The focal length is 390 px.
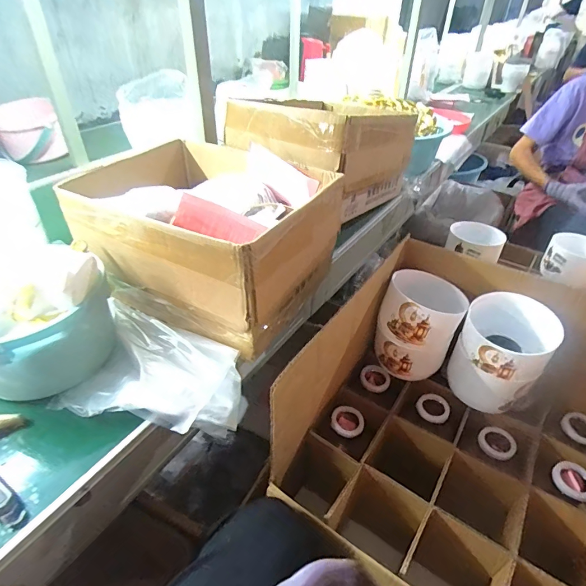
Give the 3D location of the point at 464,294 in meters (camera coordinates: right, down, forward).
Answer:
(0.305, 0.002, 0.693)

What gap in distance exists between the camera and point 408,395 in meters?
0.711

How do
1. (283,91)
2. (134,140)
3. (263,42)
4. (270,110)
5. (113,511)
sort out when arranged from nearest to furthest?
(113,511), (270,110), (134,140), (283,91), (263,42)

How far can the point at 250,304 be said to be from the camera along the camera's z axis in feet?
1.662

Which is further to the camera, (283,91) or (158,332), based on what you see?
(283,91)

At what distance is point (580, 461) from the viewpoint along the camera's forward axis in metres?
0.638

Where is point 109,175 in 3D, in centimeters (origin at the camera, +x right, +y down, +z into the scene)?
(-28.8, -18.4, 61.3)

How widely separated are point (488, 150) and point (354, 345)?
1656 mm

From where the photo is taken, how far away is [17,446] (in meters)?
0.476

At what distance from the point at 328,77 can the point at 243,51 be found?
949 mm

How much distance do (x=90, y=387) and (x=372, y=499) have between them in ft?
1.686

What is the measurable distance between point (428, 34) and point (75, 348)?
2.091 meters

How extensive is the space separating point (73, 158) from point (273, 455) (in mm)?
850

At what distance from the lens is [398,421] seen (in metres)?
0.668

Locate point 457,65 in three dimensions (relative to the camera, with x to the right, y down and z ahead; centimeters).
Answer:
(86.6, -119.6, 205.2)

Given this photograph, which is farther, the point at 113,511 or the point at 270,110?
the point at 270,110

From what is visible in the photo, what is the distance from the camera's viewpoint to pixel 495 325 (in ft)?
2.161

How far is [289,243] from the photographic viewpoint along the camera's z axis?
53.5 centimetres

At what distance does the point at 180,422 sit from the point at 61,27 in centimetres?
170.2

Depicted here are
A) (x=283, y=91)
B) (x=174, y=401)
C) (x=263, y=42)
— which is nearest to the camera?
(x=174, y=401)

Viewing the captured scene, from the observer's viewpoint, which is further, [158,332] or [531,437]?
[531,437]

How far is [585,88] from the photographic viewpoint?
116.2 centimetres

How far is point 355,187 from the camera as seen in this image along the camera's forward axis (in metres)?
0.763
